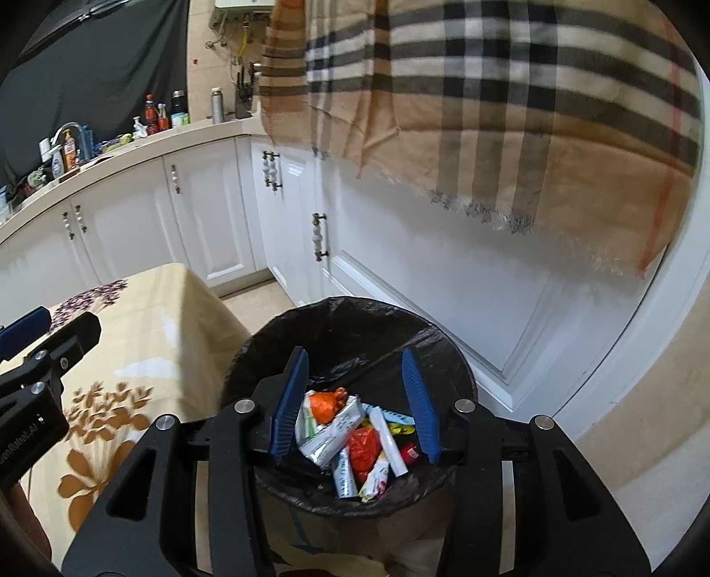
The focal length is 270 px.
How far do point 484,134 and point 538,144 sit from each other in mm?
48

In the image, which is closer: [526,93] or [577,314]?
[526,93]

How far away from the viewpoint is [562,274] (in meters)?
0.210

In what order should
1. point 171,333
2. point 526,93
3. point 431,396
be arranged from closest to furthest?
1. point 431,396
2. point 526,93
3. point 171,333

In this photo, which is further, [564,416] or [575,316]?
[564,416]

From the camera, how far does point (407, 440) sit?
0.974ft

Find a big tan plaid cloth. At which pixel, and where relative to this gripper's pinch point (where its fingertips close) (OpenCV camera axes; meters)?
(510, 111), offset (0.118, -0.172, 0.025)

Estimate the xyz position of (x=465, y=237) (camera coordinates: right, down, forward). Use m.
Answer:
(0.128, -0.058, 0.301)

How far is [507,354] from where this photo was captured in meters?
0.299

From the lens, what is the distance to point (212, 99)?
102.2cm

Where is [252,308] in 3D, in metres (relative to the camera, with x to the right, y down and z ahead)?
(-0.459, 0.099, 1.147)

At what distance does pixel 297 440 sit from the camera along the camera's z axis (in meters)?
0.290

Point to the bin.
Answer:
(337, 320)

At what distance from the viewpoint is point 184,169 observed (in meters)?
0.810

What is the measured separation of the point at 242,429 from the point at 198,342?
0.781 ft

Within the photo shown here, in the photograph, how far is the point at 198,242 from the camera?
3.270ft

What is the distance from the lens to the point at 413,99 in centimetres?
21.9

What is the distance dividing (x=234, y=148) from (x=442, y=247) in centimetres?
92.9

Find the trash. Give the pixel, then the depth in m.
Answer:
(348, 426), 0.299 m

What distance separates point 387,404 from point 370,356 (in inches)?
2.94
